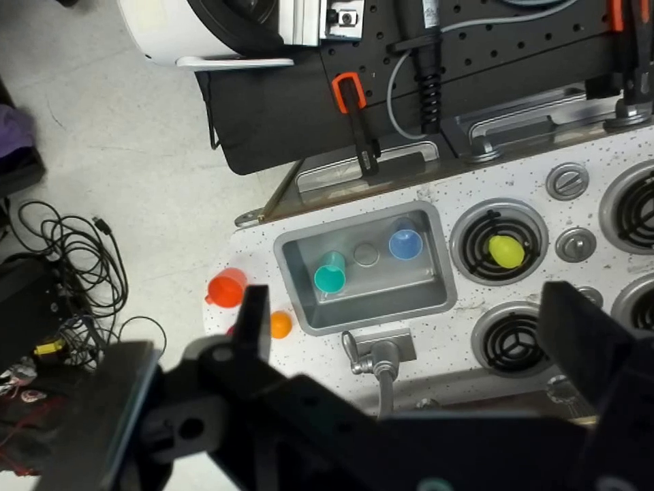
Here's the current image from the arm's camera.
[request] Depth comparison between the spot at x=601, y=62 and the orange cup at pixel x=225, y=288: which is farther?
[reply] The orange cup at pixel x=225, y=288
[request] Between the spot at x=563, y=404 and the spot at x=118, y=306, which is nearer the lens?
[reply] The spot at x=563, y=404
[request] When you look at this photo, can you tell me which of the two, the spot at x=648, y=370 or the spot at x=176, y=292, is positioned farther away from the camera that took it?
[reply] The spot at x=176, y=292
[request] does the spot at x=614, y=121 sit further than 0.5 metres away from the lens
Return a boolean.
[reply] True
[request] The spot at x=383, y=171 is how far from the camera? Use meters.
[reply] 0.830 metres
